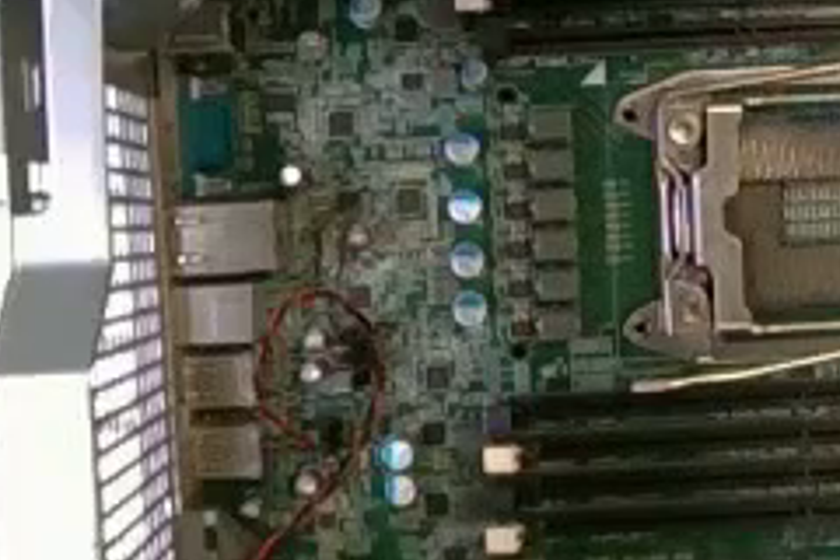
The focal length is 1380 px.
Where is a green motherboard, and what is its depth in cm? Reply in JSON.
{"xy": [456, 173], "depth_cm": 35.8}
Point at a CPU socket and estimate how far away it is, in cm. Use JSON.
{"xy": [820, 183], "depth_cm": 35.8}
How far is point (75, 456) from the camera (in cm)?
20.9
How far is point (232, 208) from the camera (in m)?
0.33
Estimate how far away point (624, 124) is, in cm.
35.8
